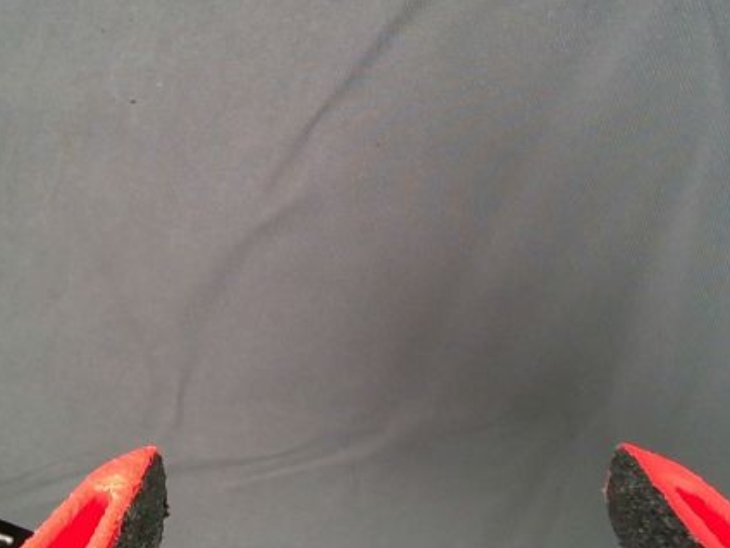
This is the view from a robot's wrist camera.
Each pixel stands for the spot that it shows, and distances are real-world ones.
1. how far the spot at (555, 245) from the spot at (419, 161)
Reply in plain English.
The direct distance between the spot at (555, 245) and the spot at (419, 161) works out to 58 mm.
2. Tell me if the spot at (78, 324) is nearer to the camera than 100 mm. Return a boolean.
false
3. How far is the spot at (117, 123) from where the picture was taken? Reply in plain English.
In camera coordinates, the spot at (117, 123) has a depth of 227 mm.
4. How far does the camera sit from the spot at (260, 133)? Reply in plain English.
The distance between the lens and the spot at (260, 133) is 231 mm.
